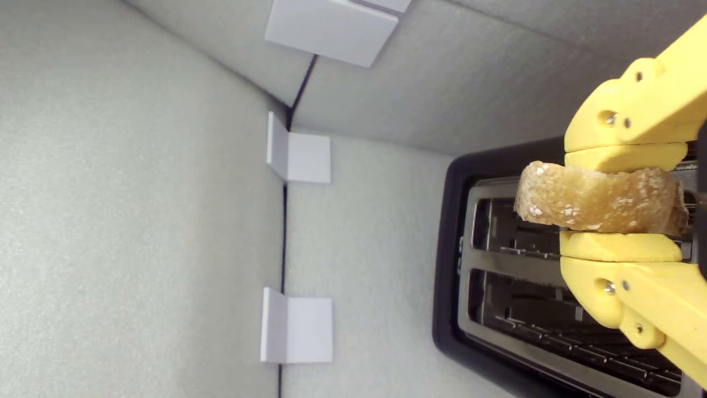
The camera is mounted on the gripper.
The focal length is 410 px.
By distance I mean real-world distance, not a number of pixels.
I want to know how far the spot at (370,94) is from the spot at (599,51). Use a full sentence.
Answer: The straight-line distance between the spot at (370,94) and the spot at (599,51) is 0.268 m.
I want to know how far the spot at (303,29) is from the spot at (254,249). Use a full sentence.
Answer: The straight-line distance between the spot at (303,29) and the spot at (254,249) is 0.243 m.
I want to know how far the spot at (254,240) is from the spot at (104,65). Use a full sentence.
Answer: The straight-line distance between the spot at (254,240) and the spot at (104,65) is 0.216 m.
At what distance from the camera does the spot at (254,249) appear? Use a full sentence.
Answer: In camera coordinates, the spot at (254,249) has a depth of 0.448 m.
Distance of the spot at (370,94) from the lens? Use a full sentence.
Answer: Measured from the camera, the spot at (370,94) is 0.535 m away.
If I'm looking through this camera, how far away is the spot at (303,29)? Use a full sentence.
Answer: The z-distance from the camera to the spot at (303,29) is 0.440 m.
is the camera less than 0.23 m away from the spot at (599,51)
True or false?
Answer: False.
How far does the spot at (104,65) lie from the point of view of this shot? Use a full sentence.
Answer: The distance between the lens and the spot at (104,65) is 0.356 m.
